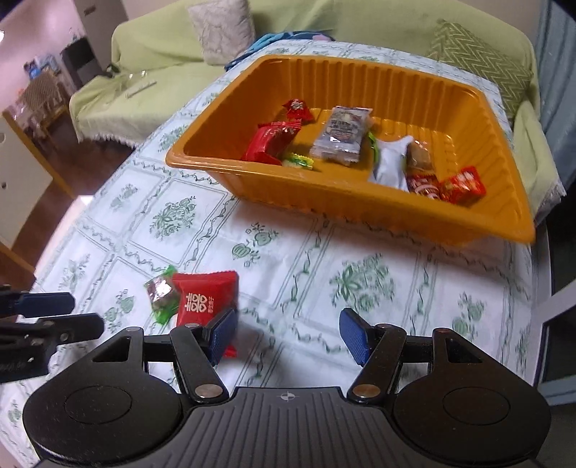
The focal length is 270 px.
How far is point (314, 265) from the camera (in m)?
0.196
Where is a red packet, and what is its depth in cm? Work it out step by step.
Pixel: (203, 299)
Edges: (180, 300), (237, 297)
Size in pixels = sqrt((237 - 180)**2 + (300 - 297)**2) = 57 px
Real size ~ 3.8 cm
Distance from the camera = focal length * real size / size in pixels = 270 * 3.8 / 57 = 18.0 cm
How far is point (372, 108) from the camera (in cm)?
27.6
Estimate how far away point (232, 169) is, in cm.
16.5
